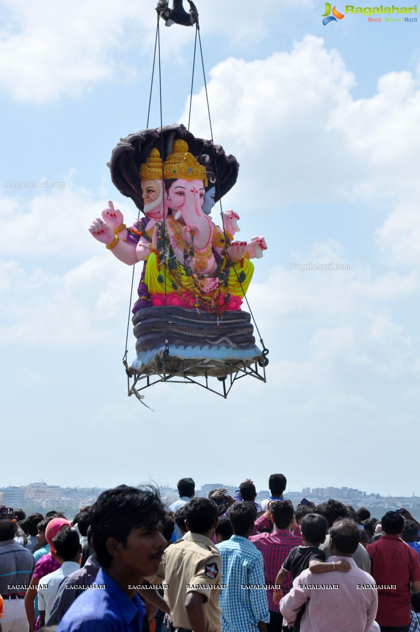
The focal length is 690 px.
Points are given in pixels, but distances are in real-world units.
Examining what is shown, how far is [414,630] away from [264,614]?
177 centimetres

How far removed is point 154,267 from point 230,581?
6.32m

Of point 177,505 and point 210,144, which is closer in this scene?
point 177,505

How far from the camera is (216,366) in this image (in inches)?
437

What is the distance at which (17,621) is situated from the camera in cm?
584

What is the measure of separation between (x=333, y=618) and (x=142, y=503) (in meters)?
2.42

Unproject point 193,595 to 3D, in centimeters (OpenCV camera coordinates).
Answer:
(-10, 168, 414)

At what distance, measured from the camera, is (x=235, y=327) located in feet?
36.1

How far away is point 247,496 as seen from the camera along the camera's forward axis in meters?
7.47

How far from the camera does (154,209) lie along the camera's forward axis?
1103 centimetres

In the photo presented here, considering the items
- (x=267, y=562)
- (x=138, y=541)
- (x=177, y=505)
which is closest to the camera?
(x=138, y=541)

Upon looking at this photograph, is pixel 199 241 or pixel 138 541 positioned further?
pixel 199 241

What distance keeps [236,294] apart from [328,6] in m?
4.80

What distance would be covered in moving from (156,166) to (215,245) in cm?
158

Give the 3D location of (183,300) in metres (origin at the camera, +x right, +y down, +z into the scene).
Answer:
(-0.42, -0.25, 10.94)

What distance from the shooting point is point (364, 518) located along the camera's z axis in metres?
8.64

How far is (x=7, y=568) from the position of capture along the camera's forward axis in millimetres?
5957

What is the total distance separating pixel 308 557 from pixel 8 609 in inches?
106

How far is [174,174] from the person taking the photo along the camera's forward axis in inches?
435

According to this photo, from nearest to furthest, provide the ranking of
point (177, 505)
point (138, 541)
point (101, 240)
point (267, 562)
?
1. point (138, 541)
2. point (267, 562)
3. point (177, 505)
4. point (101, 240)

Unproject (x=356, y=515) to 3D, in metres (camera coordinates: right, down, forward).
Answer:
(1.67, 2.27, 7.86)

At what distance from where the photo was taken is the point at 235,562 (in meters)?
5.00

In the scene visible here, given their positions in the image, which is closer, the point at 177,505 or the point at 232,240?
the point at 177,505
